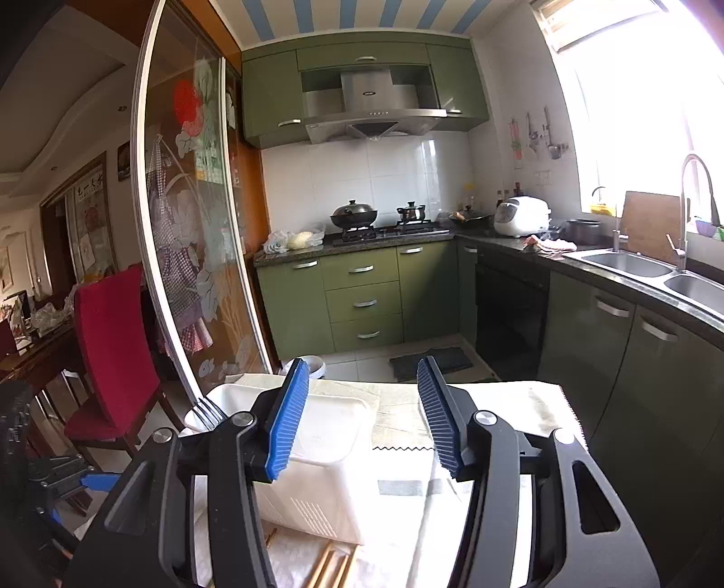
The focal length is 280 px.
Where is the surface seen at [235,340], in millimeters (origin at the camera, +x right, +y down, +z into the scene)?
(-606, 207, 1269)

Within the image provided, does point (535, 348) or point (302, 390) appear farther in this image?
point (535, 348)

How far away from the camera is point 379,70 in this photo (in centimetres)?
149.7

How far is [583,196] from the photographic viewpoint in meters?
1.047

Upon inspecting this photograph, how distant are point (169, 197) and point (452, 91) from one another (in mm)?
1890

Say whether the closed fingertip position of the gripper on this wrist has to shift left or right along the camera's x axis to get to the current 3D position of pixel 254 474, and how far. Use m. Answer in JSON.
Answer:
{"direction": "left", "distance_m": 0.030}

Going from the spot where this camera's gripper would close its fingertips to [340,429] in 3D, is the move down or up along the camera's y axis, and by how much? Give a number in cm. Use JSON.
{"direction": "down", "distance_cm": 4.9}

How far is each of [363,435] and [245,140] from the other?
6.726ft

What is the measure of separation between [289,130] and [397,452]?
1.895 m

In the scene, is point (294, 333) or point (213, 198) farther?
point (294, 333)

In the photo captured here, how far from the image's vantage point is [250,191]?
176.4 centimetres

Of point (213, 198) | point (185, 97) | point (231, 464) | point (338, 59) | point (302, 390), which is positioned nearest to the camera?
point (231, 464)

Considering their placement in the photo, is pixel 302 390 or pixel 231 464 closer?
pixel 231 464

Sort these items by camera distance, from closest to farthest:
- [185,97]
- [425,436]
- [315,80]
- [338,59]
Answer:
[425,436]
[185,97]
[338,59]
[315,80]

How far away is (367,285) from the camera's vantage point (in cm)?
172.4

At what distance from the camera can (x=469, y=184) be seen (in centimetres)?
206.4

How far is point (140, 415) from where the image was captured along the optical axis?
32.41 inches

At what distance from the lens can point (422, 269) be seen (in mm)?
1708

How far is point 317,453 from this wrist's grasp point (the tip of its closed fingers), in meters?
0.065

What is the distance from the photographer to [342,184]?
6.674 ft

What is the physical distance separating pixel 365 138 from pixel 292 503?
215.5cm

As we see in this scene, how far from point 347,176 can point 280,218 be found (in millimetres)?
619

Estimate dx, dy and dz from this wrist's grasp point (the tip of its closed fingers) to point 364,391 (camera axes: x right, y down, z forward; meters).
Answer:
(0.008, 0.117, 0.316)

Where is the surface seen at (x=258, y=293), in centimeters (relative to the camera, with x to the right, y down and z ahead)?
(-64.2, -3.2, 170.5)

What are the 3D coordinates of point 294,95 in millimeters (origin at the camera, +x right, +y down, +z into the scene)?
(-430, -1359, 1462)

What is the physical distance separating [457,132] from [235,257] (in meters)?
1.988

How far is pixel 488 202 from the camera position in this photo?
189.0 centimetres
